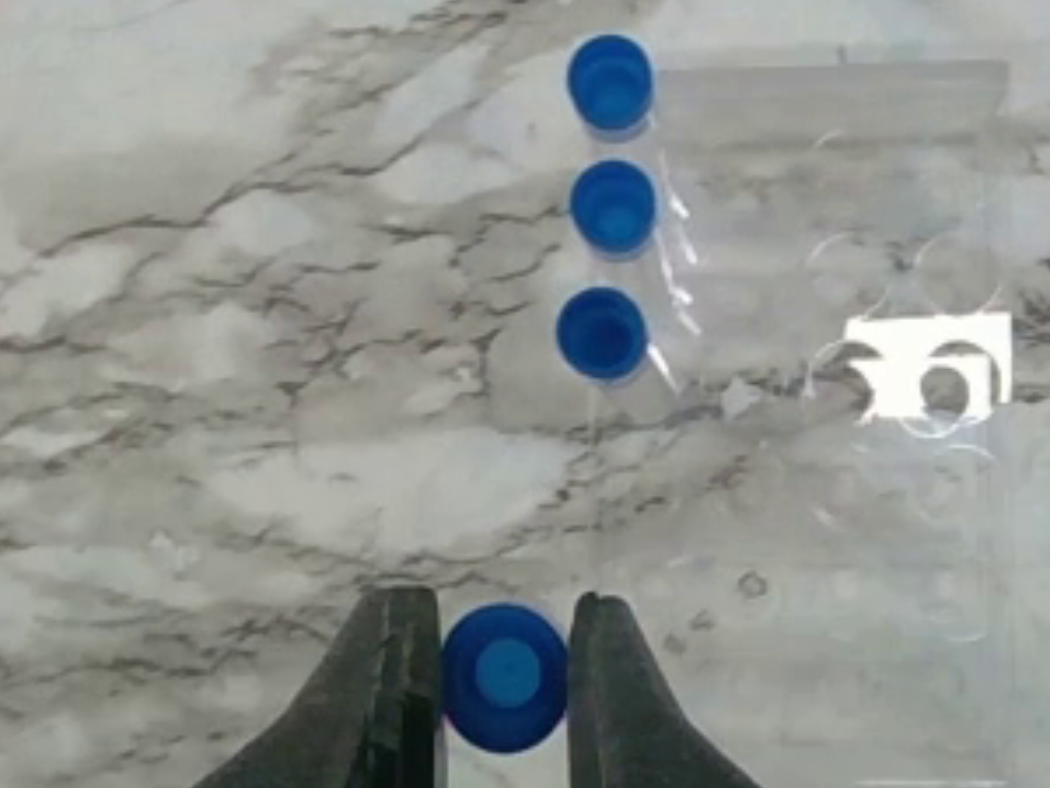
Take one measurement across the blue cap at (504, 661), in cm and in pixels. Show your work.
Actual size: about 1.3 cm
Edges: (504, 604), (504, 751)
Size in pixels = 751 - 604 = 147 px
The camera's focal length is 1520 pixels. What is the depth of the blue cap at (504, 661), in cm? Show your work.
Depth = focal length * actual size / size in pixels = 1520 * 1.3 / 147 = 13.4 cm
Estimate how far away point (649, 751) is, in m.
0.10
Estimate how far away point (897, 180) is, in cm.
30.3
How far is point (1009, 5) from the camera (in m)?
0.30
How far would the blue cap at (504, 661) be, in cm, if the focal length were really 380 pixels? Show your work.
Depth = focal length * actual size / size in pixels = 380 * 1.3 / 147 = 3.4 cm
